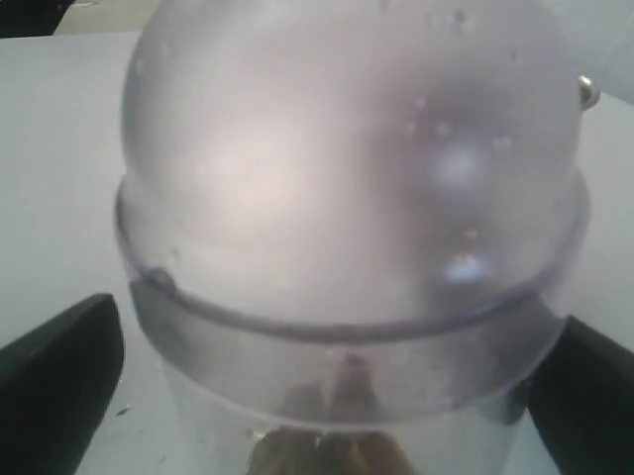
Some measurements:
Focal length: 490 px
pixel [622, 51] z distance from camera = 60 centimetres
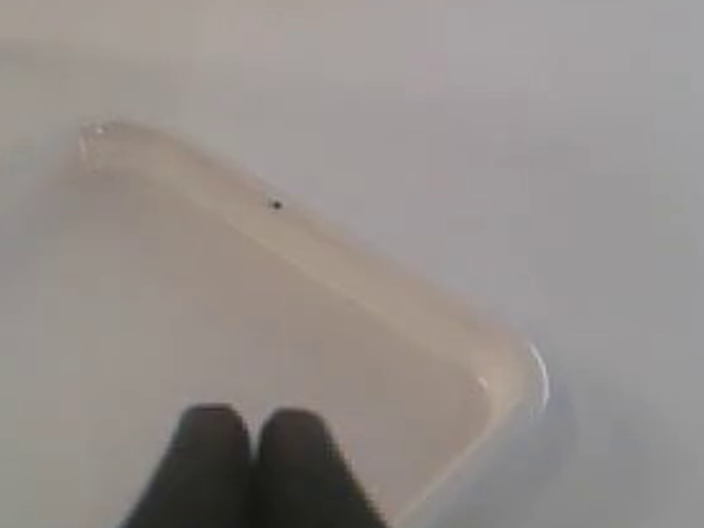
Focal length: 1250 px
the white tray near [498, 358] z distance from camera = 33 centimetres
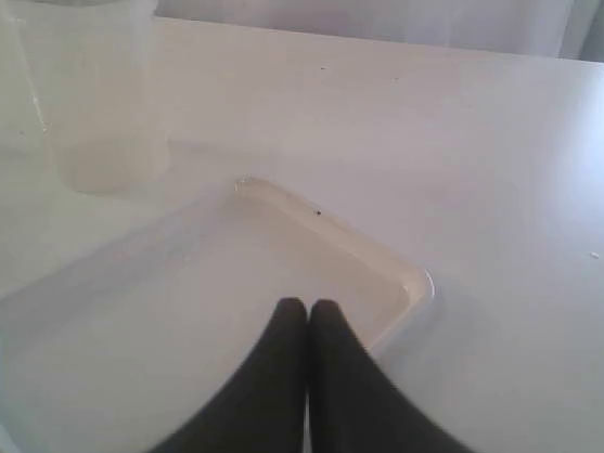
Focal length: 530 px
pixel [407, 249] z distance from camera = 35 centimetres
